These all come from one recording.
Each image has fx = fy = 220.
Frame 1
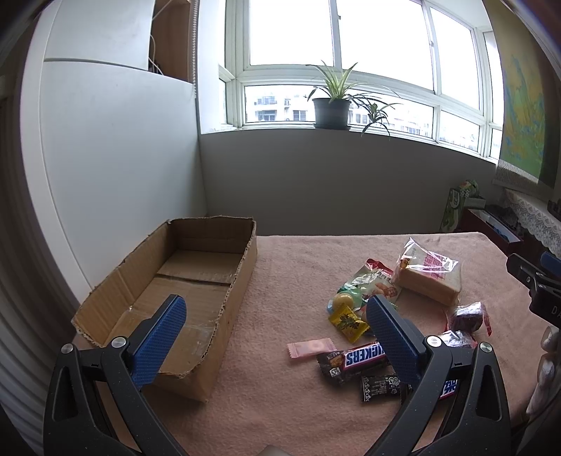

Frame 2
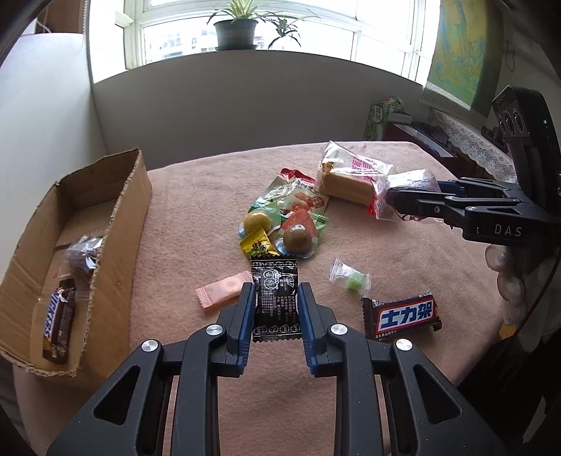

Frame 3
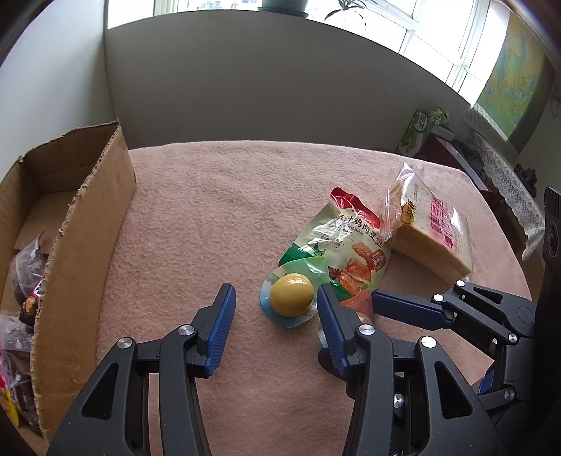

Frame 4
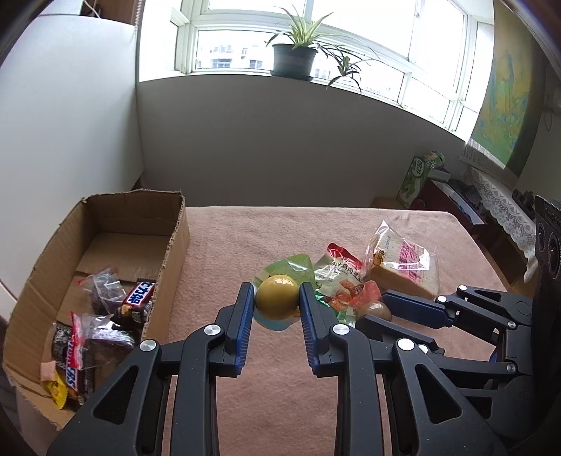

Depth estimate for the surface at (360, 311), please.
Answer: 127 millimetres
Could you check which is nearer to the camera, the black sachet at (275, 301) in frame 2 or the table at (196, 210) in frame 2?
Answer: The black sachet
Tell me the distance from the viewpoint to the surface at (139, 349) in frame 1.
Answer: 61 millimetres
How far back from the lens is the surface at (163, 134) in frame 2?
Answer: 598 millimetres
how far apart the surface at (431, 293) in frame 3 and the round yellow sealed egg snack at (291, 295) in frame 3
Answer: 135 millimetres
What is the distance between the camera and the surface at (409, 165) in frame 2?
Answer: 353 millimetres
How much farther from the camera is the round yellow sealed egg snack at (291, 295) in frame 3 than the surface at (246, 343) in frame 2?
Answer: 42 millimetres
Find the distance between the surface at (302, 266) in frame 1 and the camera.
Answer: 326 millimetres
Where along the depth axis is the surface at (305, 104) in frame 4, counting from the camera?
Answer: 600 millimetres
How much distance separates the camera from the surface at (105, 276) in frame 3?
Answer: 110 millimetres
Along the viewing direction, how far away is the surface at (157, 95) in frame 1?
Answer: 399 millimetres
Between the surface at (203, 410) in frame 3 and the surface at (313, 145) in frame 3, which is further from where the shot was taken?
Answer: The surface at (313, 145) in frame 3
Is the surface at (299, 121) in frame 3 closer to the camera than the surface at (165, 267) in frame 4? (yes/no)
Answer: No
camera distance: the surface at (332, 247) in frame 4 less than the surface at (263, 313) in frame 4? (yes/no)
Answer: No
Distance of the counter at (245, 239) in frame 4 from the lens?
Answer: 272 millimetres
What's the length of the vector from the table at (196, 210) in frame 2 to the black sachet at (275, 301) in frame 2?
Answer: 169 millimetres
